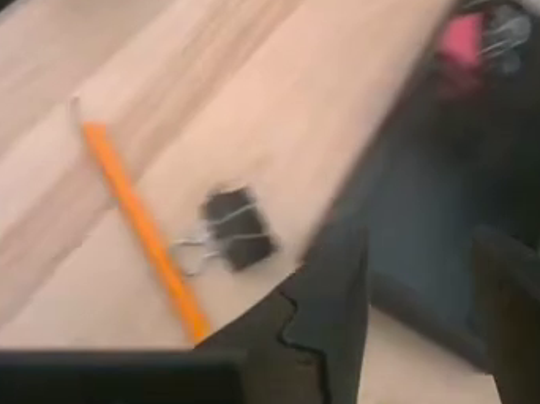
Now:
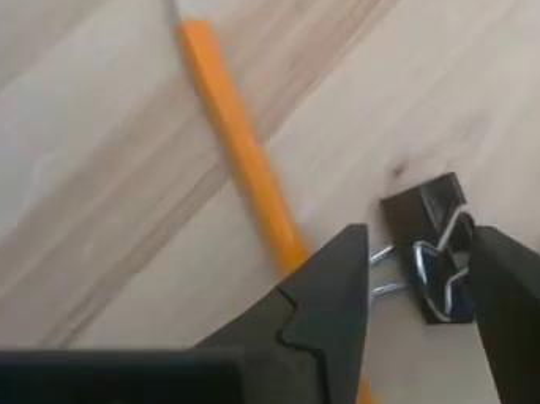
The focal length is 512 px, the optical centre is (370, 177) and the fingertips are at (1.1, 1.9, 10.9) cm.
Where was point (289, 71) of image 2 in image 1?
[149, 143]
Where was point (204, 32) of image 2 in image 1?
[98, 129]
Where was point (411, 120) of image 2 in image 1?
[224, 161]
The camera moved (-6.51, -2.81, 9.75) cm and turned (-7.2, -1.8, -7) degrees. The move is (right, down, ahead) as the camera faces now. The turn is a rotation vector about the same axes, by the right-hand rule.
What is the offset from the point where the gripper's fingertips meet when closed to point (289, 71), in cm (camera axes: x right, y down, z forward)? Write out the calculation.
Same point in image 1: (149, 143)
Lens distortion: small
With the camera's turn undone = (149, 143) rotated by (7.2, 1.8, 7) degrees = (173, 52)
Parallax in x = 173 - 289 = -116 px
Pixels from centre = 173 - 370 = -197 px
Depth = (focal length * move right - pixels from centre * move ahead) / parallax = (512 * (-6.51) - (-197) * 9.75) / (-116) = (-3333.12 - (-1920.75)) / (-116) = -1412.37 / (-116) = 12.2 cm
Right of the camera = (x - centre x) * depth / focal length = (289 - 370) * 12.2 / 512 = -1.9 cm
Down from the camera = (y - centre y) * depth / focal length = (71 - 177) * 12.2 / 512 = -2.5 cm
From the fingertips = (right, down, depth) - fingertips = (-1.9, -2.5, 12.2) - (1.1, 1.9, 10.9) = (-3.0, -4.4, 1.3) cm
If I closed now, would that point be between the fingertips? no
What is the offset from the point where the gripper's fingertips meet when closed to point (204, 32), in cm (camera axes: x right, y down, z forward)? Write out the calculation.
Same point in image 1: (98, 129)
Lens distortion: small
With the camera's turn undone = (98, 129) rotated by (7.2, 1.8, 7) degrees = (124, 32)
Parallax in x = 124 - 204 = -80 px
Pixels from centre = 124 - 370 = -246 px
Depth = (focal length * move right - pixels from centre * move ahead) / parallax = (512 * (-6.51) - (-246) * 9.75) / (-80) = (-3333.12 - (-2398.5)) / (-80) = -934.62 / (-80) = 11.7 cm
Right of the camera = (x - centre x) * depth / focal length = (204 - 370) * 11.7 / 512 = -3.8 cm
Down from the camera = (y - centre y) * depth / focal length = (32 - 177) * 11.7 / 512 = -3.3 cm
From the fingertips = (right, down, depth) - fingertips = (-3.8, -3.3, 11.7) - (1.1, 1.9, 10.9) = (-4.9, -5.2, 0.8) cm
If I closed now, would that point be between the fingertips? no
